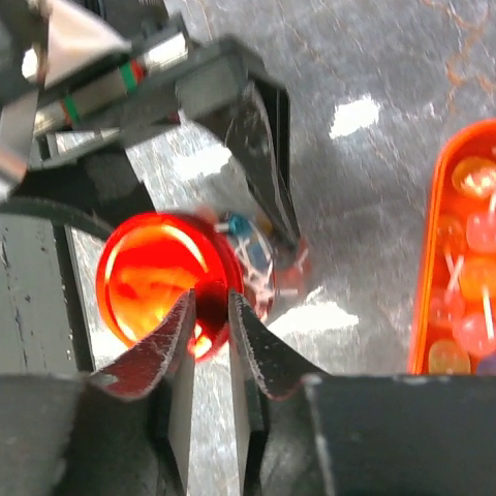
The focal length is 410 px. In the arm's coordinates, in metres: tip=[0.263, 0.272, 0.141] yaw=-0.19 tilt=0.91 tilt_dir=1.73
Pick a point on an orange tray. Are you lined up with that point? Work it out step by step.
Orange tray: pixel (477, 140)
Where the gripper would land if it went straight down: (213, 304)
Gap right in the image: about 0.098 m
Gap up in the image: about 0.070 m
Image right, in the arm's axes = (cos(yaw), sin(yaw)) = (cos(-0.19), sin(-0.19)) = (0.982, -0.189)
Image up, in the arm's axes = (-sin(yaw), cos(yaw)) = (0.189, 0.982)
Move = gap right * image right + gap up * image up = 0.098 * (0.982, -0.189) + 0.070 * (0.189, 0.982) = (0.109, 0.050) m
Goal = tip + move = (0.263, 0.272) + (0.109, 0.050) = (0.372, 0.322) m
Distance to move = sqrt(0.109^2 + 0.050^2) = 0.120 m
Lined up (within 0.02 m)? 0.120 >= 0.02, so no
